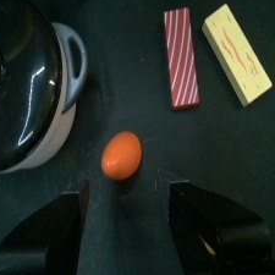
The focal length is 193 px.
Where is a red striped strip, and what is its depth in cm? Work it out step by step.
Location: (181, 55)
Endpoints: (167, 60), (193, 56)
Size in pixels = sqrt((193 - 167)^2 + (60 - 56)^2) = 26 px
Physical size ≈ 2.5 cm
Distance = focal length * physical size / size in pixels = 193 * 2.5 / 26 = 18.6 cm
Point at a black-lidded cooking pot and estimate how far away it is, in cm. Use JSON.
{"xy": [16, 87], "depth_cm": 14.4}
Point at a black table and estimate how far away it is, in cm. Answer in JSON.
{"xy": [242, 153], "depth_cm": 18.7}
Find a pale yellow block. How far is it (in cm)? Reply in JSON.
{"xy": [242, 51], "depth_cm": 18.4}
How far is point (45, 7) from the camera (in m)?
0.221
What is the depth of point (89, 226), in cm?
20.0
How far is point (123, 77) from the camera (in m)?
0.206
